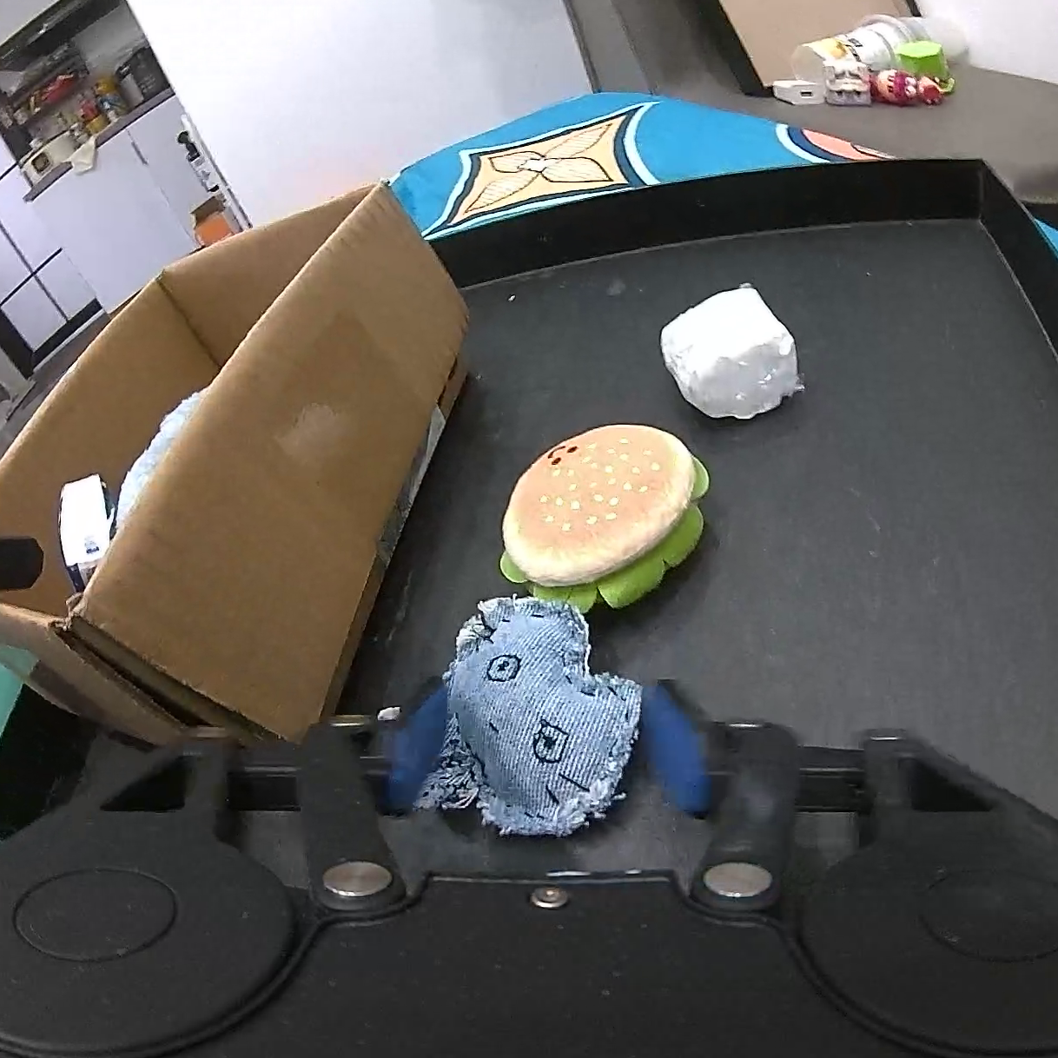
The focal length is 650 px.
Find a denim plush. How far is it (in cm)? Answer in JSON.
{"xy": [538, 742], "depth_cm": 14.7}
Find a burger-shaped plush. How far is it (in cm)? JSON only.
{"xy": [605, 510], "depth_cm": 17.1}
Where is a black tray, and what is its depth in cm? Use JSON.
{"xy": [919, 553], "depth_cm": 16.4}
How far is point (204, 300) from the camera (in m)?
0.279
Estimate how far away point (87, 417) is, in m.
0.237
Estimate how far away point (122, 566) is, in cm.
12.0
